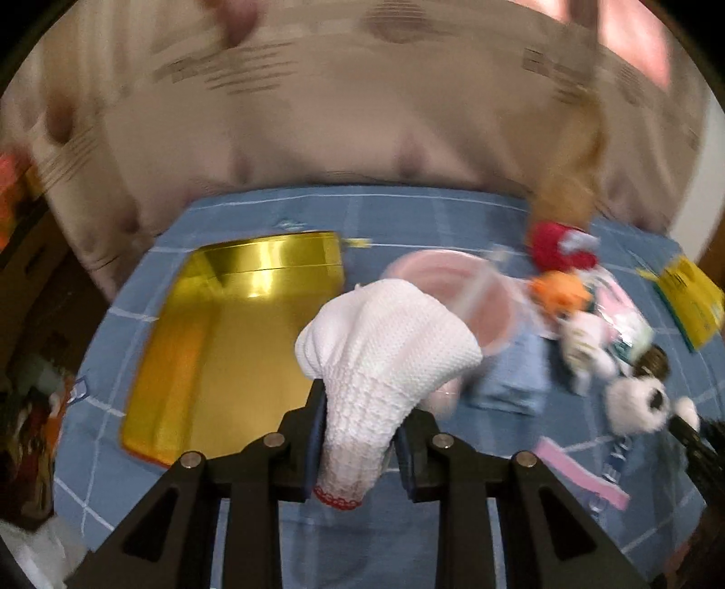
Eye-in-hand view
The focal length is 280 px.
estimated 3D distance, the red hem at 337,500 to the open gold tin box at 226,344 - 21 centimeters.
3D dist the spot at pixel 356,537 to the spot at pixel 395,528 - 3 centimeters.
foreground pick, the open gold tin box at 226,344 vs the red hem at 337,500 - The red hem.
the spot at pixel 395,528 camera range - 15 centimeters.
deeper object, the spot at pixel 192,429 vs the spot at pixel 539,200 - The spot at pixel 539,200.
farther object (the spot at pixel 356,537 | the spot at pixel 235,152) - The spot at pixel 235,152.
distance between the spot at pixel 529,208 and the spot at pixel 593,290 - 22 centimeters.
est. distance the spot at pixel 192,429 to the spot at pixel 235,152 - 43 centimeters.
